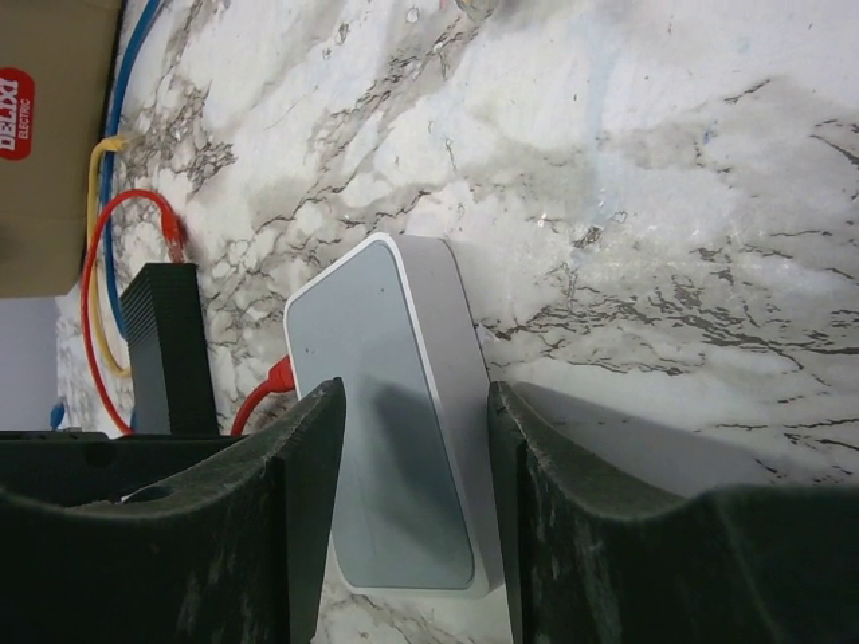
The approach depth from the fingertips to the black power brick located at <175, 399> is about 3.0 inches.
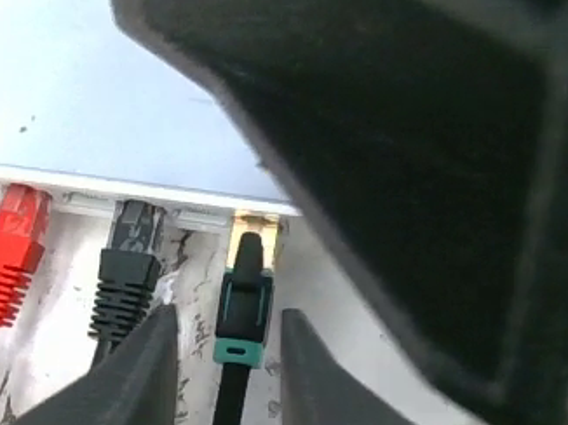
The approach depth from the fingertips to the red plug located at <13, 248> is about 0.9 inches.
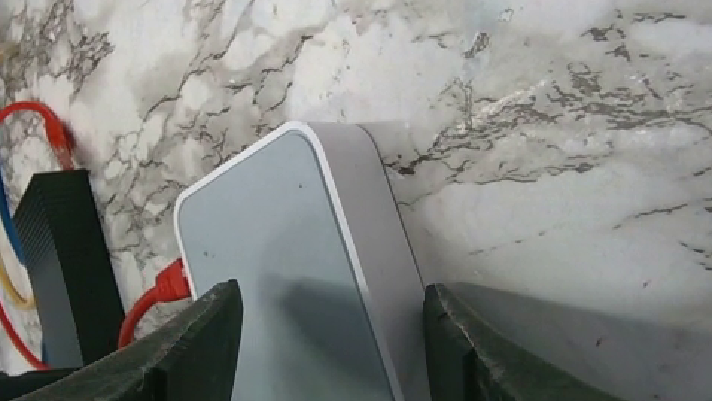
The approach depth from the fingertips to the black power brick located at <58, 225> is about 4.6 inches.
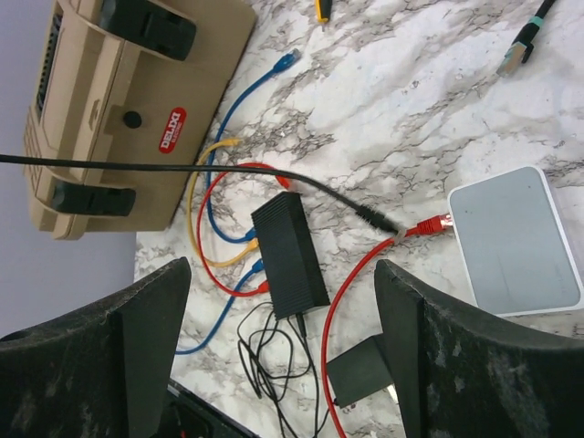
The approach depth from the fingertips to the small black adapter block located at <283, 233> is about 7.1 inches.
